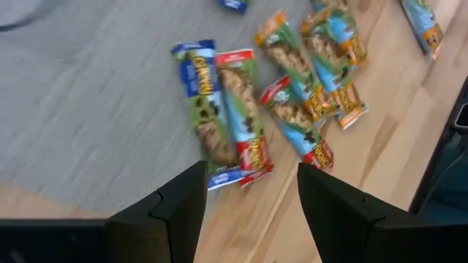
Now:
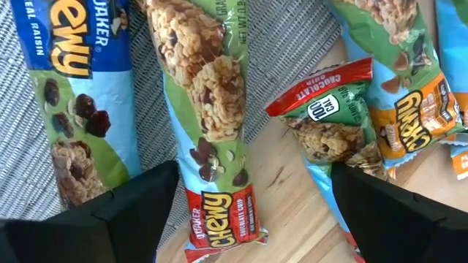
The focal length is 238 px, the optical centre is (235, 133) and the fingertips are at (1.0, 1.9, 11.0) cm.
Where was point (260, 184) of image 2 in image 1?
[267, 139]
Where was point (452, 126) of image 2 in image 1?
[331, 105]
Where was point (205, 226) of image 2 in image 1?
[250, 157]
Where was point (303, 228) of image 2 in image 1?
[287, 164]
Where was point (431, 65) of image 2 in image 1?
[317, 82]
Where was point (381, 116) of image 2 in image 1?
[306, 103]
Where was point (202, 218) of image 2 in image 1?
[249, 153]
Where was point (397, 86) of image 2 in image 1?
[308, 90]
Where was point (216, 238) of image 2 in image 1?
[255, 163]
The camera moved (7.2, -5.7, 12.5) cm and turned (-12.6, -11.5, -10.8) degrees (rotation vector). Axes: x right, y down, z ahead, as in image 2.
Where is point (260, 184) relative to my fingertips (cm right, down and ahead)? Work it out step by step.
Match in image 1: (267, 139)
Lens distortion: small
Corrected for the turn = (267, 139) rotated by (12.6, 11.5, 10.8) degrees = (322, 96)
Disparity in y = 96 - 184 = -88 px
Pixels from centre = 96 - 133 = -37 px
Depth = (focal length * move down - pixels from centre * move ahead) / disparity = (238 * (-5.7) - (-37) * 12.5) / (-88) = (-1356.6 - (-462.5)) / (-88) = -894.1 / (-88) = 10.2 cm
Right of the camera = (x - centre x) * depth / focal length = (260 - 235) * 10.2 / 238 = 1.1 cm
Down from the camera = (y - centre y) * depth / focal length = (184 - 133) * 10.2 / 238 = 2.2 cm
From the fingertips = (right, down, depth) - fingertips = (1.1, 2.2, 10.2) - (1.0, 1.9, 11.0) = (0.1, 0.3, -0.8) cm
Between the fingers? yes
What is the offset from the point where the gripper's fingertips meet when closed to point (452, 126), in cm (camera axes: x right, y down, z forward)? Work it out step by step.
Match in image 1: (331, 105)
Lens distortion: small
Corrected for the turn = (331, 105) rotated by (12.6, 11.5, 10.8) degrees = (408, 70)
Disparity in y = 70 - 126 = -56 px
Pixels from centre = 70 - 133 = -63 px
Depth = (focal length * move down - pixels from centre * move ahead) / disparity = (238 * (-5.7) - (-63) * 12.5) / (-56) = (-1356.6 - (-787.5)) / (-56) = -569.1 / (-56) = 10.2 cm
Right of the camera = (x - centre x) * depth / focal length = (452 - 235) * 10.2 / 238 = 9.3 cm
Down from the camera = (y - centre y) * depth / focal length = (126 - 133) * 10.2 / 238 = -0.3 cm
From the fingertips = (right, down, depth) - fingertips = (9.3, -0.3, 10.2) - (1.0, 1.9, 11.0) = (8.3, -2.2, -0.8) cm
Between the fingers? no
